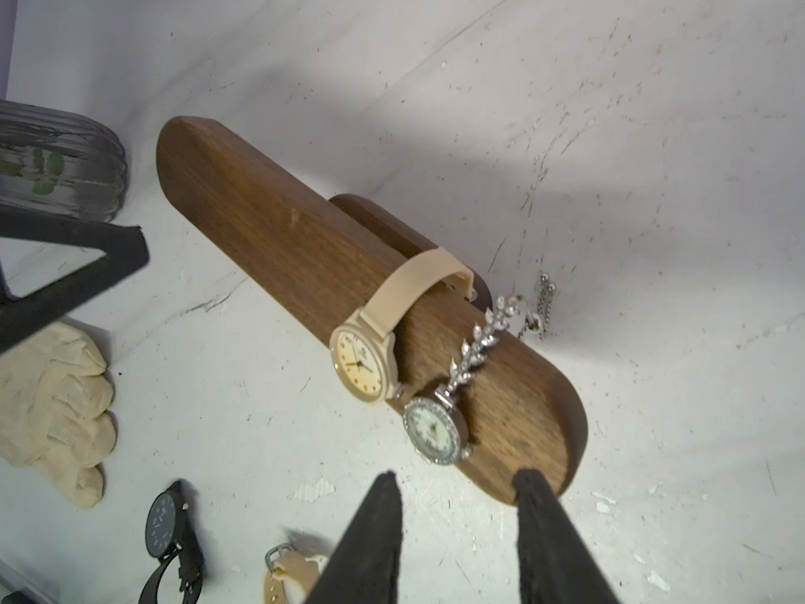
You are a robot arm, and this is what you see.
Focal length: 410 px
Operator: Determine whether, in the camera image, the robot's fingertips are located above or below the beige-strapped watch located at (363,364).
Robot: Below
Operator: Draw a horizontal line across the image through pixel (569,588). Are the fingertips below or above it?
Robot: Above
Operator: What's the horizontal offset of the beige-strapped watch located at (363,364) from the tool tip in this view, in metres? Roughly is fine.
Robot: Left 0.04 m
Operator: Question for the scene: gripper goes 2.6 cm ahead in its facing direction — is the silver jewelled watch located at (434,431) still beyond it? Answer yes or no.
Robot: Yes
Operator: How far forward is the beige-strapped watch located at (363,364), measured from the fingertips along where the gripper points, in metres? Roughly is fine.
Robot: 0.06 m
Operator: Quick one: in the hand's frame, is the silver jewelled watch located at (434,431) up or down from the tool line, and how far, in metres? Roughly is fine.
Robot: Down 0.03 m
